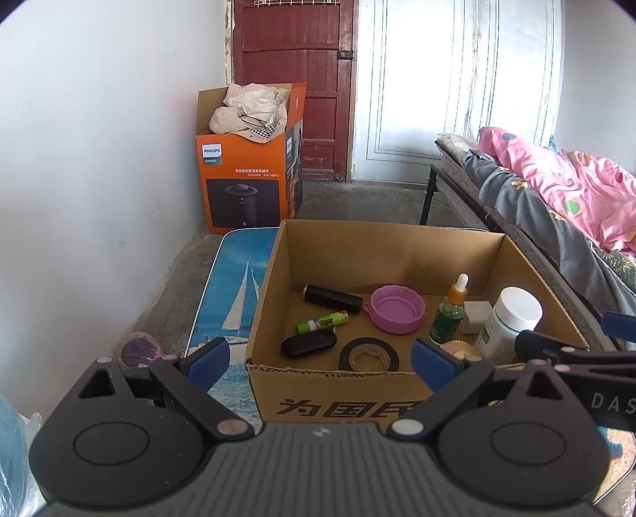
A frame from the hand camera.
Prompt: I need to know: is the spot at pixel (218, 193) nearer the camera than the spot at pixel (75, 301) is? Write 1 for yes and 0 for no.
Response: 0

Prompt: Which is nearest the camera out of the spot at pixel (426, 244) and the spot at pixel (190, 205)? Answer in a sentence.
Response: Pretty sure it's the spot at pixel (426, 244).

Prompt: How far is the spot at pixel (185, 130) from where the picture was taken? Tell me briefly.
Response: Depth: 1.229 m.

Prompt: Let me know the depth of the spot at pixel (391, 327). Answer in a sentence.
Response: It's roughly 0.357 m from the lens.

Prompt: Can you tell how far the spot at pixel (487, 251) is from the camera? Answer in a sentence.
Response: Its depth is about 0.377 m.

